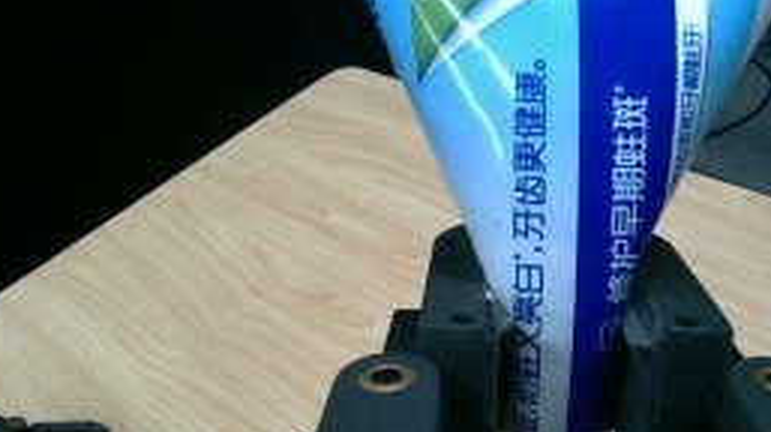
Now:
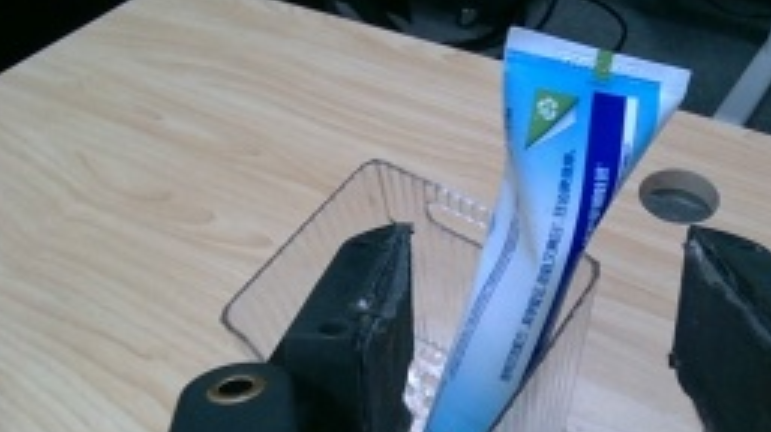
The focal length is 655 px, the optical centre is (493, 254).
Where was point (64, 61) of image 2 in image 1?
[246, 152]
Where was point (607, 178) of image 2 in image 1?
moved
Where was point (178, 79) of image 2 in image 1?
[344, 173]
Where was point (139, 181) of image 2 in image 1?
[307, 279]
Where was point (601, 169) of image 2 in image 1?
moved
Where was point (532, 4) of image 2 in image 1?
hidden
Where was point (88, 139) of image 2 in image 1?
[264, 232]
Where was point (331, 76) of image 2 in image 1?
hidden
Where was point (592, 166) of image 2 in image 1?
moved
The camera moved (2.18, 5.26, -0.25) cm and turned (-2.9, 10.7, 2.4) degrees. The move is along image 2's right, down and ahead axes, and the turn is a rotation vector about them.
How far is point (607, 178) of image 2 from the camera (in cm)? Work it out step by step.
Match in image 1: it moved, so can't triangulate
Depth by eye: about 18.6 cm
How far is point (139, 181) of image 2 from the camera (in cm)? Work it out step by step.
Match in image 1: (307, 279)
Lens distortion: small
Corrected for the turn = (307, 279) rotated by (2.9, -10.7, -2.4) degrees = (167, 257)
Parallax in y = 257 - 181 = 76 px
Pixels from centre = 257 - 254 = 3 px
Depth = (focal length * move down - pixels from centre * move ahead) / parallax = (655 * 5.26 - 3 * (-0.25)) / 76 = (3445.3 - (-0.75)) / 76 = 3446.05 / 76 = 45.3 cm
